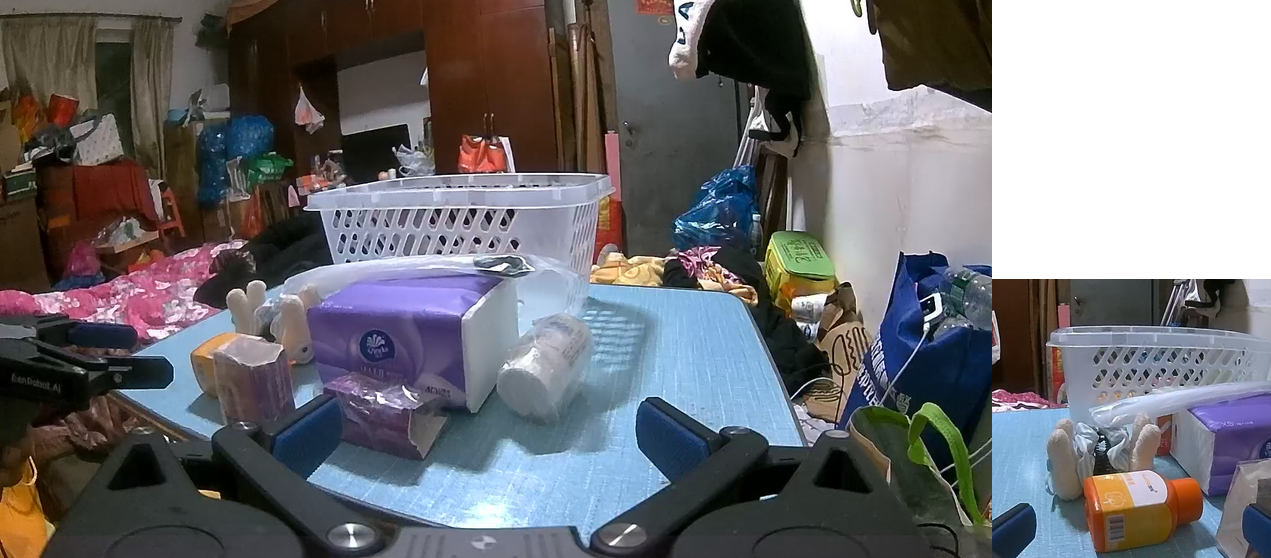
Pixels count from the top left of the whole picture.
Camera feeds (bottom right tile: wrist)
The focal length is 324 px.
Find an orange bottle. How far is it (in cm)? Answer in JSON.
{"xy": [1139, 511], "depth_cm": 19.5}
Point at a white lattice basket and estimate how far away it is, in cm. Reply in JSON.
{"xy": [1160, 368], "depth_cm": 34.3}
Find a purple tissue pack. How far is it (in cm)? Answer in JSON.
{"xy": [1256, 437], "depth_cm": 25.2}
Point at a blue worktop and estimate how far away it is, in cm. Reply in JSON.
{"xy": [1000, 446], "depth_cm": 36.1}
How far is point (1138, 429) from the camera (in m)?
0.27
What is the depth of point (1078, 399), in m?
0.35
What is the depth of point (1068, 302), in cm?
255.3
